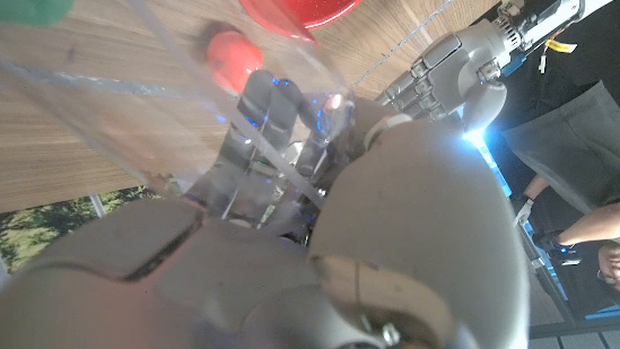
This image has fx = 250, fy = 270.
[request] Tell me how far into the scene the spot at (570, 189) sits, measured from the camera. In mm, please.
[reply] approx. 1181 mm
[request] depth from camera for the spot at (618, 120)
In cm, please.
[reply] approx. 100.9 cm
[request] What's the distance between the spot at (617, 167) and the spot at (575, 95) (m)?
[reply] approx. 0.351 m
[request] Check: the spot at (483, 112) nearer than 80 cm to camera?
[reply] yes
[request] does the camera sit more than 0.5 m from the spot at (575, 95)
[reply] yes
